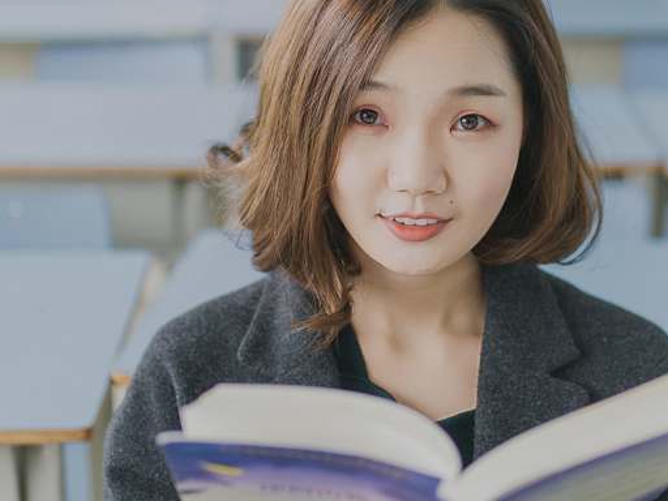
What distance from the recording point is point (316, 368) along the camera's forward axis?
1.10m

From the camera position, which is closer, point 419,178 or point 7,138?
point 419,178

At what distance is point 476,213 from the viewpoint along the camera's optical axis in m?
1.02

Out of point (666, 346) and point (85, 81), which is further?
point (85, 81)

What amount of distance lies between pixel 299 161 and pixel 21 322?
746mm

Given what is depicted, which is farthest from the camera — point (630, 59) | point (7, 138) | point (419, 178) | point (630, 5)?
point (630, 5)

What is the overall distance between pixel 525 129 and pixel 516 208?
0.07 m

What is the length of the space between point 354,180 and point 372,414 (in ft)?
0.84

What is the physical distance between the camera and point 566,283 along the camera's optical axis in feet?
3.94

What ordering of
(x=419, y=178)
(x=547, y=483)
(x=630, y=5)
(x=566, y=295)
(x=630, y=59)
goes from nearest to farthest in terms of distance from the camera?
(x=547, y=483)
(x=419, y=178)
(x=566, y=295)
(x=630, y=59)
(x=630, y=5)

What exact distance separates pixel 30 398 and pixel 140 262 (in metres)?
0.41

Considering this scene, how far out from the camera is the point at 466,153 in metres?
1.01

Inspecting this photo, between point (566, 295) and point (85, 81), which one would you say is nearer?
point (566, 295)

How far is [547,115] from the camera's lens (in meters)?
1.09

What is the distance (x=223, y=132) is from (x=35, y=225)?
0.57m

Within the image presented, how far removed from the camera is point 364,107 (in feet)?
3.38

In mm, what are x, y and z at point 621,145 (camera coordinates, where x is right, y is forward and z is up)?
(500, 2424, 182)

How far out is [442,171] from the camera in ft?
3.30

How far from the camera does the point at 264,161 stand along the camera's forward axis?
1.09 metres

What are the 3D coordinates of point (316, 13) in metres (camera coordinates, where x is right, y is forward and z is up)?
(-0.01, 1.03, 0.17)

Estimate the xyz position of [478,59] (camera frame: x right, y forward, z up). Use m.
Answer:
(0.10, 1.02, 0.14)

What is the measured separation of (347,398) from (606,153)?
164 cm

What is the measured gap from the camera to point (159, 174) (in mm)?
2412
